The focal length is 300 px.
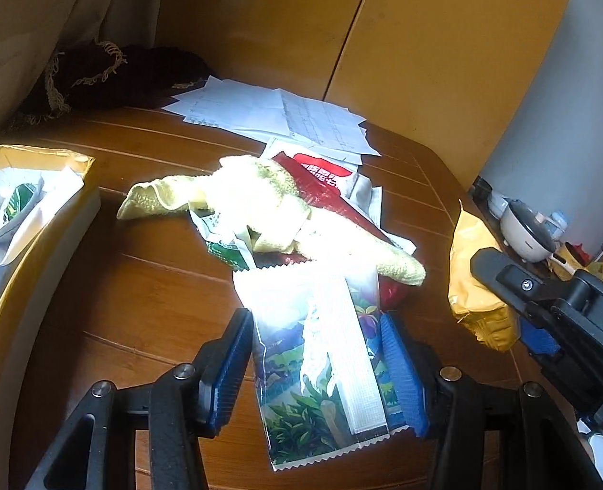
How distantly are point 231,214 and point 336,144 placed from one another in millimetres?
297

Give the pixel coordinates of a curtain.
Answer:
(34, 4)

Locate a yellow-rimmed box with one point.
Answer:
[9, 290]

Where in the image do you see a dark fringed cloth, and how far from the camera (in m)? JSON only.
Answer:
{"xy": [119, 75], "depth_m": 0.327}

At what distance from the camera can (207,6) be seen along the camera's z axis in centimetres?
41.9

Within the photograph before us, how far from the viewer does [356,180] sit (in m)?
0.26

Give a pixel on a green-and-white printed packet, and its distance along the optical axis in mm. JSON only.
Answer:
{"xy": [320, 367], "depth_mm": 111}

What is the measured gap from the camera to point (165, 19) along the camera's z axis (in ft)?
1.40

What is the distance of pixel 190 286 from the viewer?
181mm

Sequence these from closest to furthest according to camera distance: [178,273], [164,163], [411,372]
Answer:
[411,372] → [178,273] → [164,163]

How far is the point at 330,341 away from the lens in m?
0.12

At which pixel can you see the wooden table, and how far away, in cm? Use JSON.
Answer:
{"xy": [138, 290], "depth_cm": 16.4}

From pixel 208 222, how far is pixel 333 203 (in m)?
0.09

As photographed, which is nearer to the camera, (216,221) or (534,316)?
(534,316)

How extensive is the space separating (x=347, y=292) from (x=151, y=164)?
241 mm

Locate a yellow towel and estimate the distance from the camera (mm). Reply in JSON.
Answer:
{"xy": [263, 205], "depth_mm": 174}

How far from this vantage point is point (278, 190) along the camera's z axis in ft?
0.59

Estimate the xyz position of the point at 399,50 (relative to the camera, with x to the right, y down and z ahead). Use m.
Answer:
(0.193, -0.391, 0.473)

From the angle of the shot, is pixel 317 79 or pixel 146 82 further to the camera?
pixel 317 79

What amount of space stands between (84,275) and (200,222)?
9.1cm

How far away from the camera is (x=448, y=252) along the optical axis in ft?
1.02

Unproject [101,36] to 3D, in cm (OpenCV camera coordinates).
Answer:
(-38.0, -38.1, 34.2)

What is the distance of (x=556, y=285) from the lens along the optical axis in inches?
3.53
